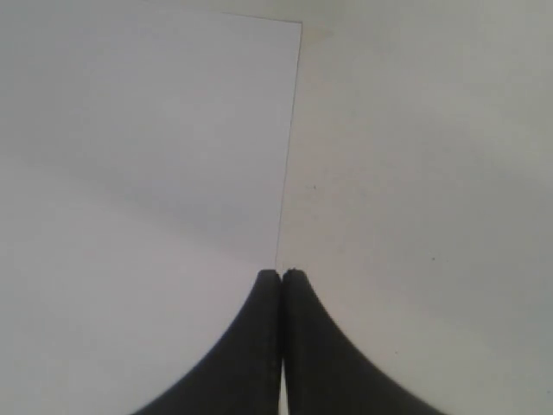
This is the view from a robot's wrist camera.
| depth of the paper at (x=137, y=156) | 19 cm |
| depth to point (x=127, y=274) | 19 cm |
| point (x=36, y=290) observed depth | 19 cm |
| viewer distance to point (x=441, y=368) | 19 cm |
